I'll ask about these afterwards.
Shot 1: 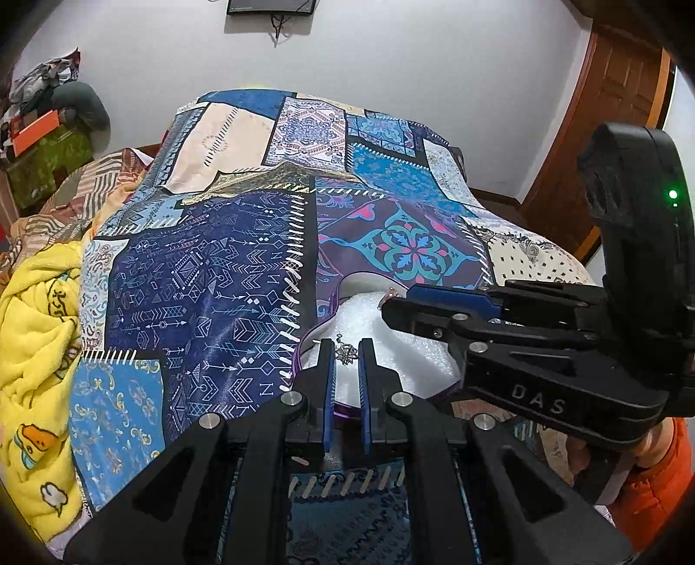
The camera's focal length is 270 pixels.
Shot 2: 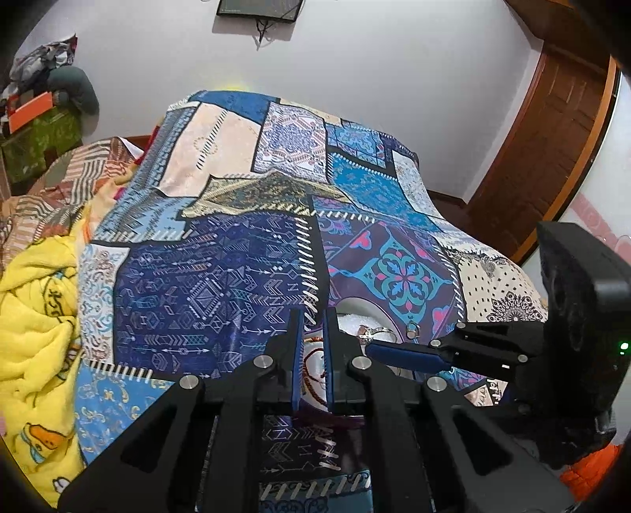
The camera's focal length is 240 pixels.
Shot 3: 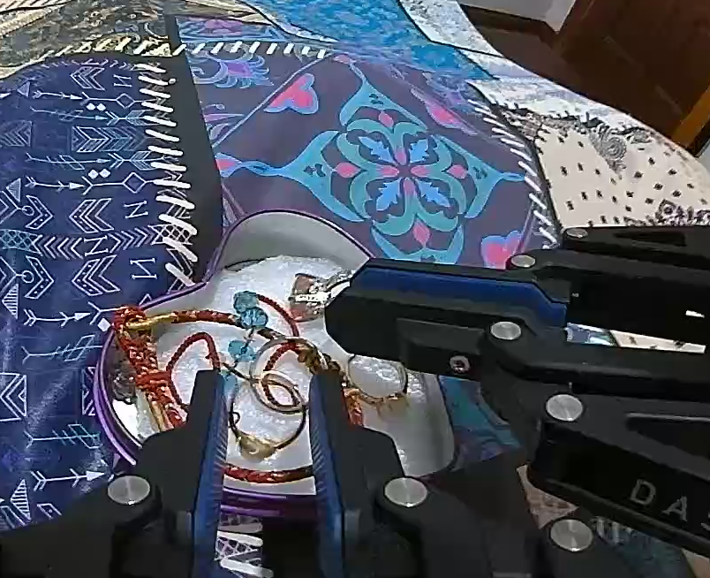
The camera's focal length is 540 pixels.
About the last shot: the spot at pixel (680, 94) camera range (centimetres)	160.1
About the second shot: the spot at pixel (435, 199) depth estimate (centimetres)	194.8
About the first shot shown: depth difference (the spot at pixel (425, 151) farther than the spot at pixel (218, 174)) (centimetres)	26.0
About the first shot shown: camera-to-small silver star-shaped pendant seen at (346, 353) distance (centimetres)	14.7
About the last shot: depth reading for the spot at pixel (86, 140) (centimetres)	19.4
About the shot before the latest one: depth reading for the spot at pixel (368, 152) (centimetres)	64.7
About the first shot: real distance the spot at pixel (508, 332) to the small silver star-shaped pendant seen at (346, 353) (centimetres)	8.8
